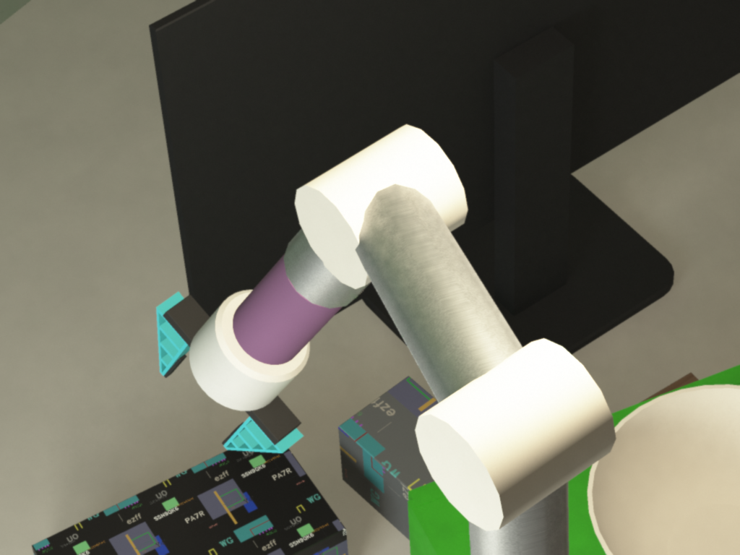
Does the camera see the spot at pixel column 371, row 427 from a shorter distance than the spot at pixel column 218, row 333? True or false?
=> false
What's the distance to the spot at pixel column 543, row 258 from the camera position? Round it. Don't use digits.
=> one hundred ninety-five centimetres
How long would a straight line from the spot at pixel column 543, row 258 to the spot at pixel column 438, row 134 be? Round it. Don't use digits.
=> nineteen centimetres
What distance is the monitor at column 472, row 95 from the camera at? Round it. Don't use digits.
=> one hundred eighty centimetres
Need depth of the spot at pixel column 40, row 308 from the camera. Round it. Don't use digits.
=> two hundred two centimetres
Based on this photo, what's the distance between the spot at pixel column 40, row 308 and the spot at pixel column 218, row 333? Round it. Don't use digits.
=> sixty-seven centimetres
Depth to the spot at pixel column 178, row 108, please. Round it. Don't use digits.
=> one hundred sixty centimetres
